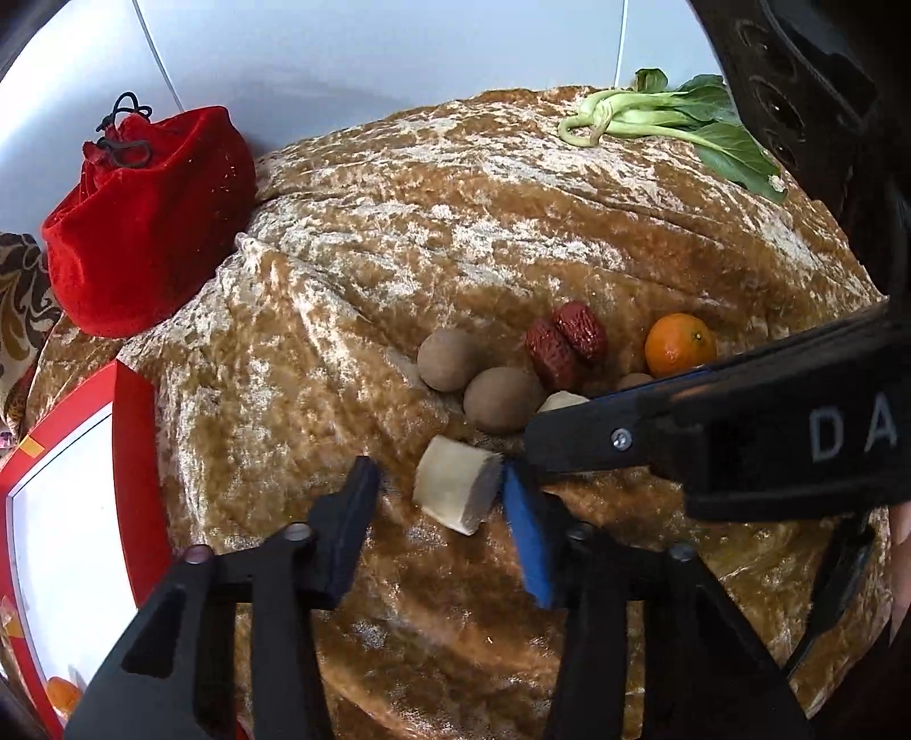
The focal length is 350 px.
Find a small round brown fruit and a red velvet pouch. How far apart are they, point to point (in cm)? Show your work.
Small round brown fruit: at (504, 399), depth ≈ 11.6 cm
Red velvet pouch: at (156, 209), depth ≈ 11.9 cm
Difference across the image ≈ 18.7 cm
Depth difference = 11.9 - 11.6 = 0.3 cm
Straight-line distance = sqrt(difference across the image^2 + depth difference^2) = sqrt(18.7^2 + 0.3^2) = 18.7 cm
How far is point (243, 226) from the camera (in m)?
0.183
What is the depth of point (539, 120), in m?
0.214
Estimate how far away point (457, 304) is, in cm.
14.5
